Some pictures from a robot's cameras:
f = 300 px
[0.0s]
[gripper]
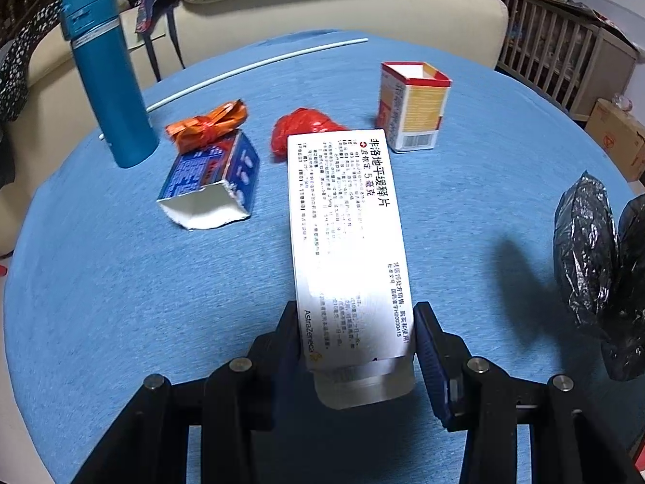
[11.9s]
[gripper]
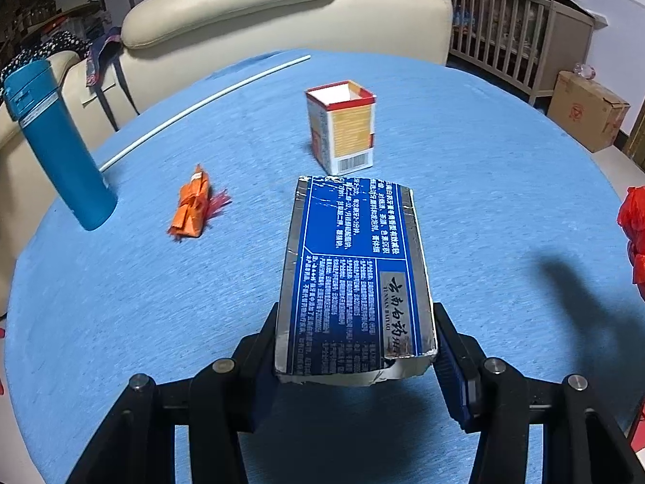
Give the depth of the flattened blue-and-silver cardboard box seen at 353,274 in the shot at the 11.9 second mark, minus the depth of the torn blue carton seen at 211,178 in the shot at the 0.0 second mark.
-83 millimeters

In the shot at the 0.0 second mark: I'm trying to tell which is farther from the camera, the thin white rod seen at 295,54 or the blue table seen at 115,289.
the thin white rod

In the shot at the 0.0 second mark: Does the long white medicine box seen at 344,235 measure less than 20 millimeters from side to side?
no

